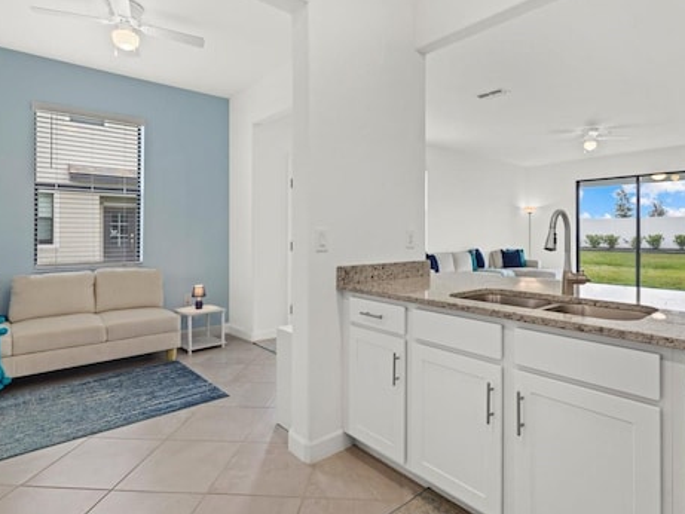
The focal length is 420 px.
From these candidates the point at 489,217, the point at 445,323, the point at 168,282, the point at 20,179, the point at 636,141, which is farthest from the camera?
the point at 489,217

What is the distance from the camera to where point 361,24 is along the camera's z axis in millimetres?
2285

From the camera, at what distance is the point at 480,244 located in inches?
314

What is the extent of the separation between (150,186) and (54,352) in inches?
70.3

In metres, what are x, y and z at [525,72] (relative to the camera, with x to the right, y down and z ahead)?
(1.66, -1.68, 3.61)

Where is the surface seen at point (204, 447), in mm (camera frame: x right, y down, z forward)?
(-750, 1045, 2413)

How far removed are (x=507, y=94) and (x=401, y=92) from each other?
234 cm

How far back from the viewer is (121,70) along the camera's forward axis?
13.4 feet

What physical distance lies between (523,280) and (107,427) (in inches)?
103

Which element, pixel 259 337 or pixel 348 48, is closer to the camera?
pixel 348 48

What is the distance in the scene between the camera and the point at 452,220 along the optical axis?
24.2ft

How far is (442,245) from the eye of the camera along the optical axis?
7.27 m

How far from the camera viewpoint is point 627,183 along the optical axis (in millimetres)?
7358

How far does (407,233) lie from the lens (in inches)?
101

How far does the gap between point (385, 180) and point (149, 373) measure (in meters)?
2.65

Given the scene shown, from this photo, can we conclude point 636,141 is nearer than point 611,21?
No

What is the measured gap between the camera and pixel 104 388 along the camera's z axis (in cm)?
334

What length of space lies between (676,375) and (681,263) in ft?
25.4

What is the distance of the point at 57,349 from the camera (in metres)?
3.43

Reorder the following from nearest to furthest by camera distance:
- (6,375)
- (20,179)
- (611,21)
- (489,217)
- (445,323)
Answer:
(445,323)
(611,21)
(6,375)
(20,179)
(489,217)

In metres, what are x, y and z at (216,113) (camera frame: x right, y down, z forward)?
(-1.42, -1.64, 4.79)

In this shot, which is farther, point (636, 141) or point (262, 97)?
point (636, 141)

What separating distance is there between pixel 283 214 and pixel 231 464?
9.98 ft
